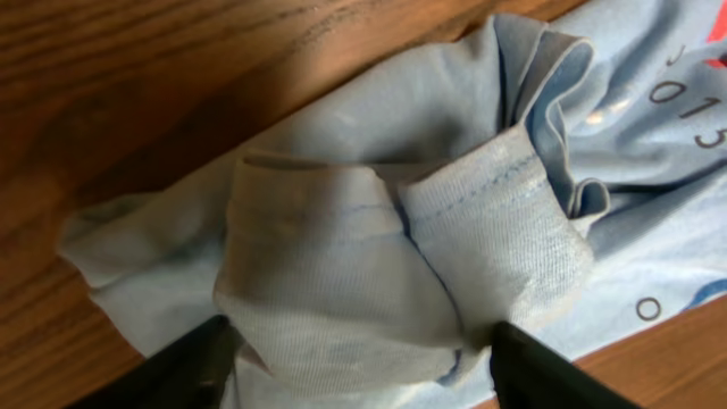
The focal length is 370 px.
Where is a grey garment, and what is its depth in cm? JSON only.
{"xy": [415, 200], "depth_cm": 9.4}
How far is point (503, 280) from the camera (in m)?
0.096
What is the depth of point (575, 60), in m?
0.116
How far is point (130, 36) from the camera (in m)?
0.106
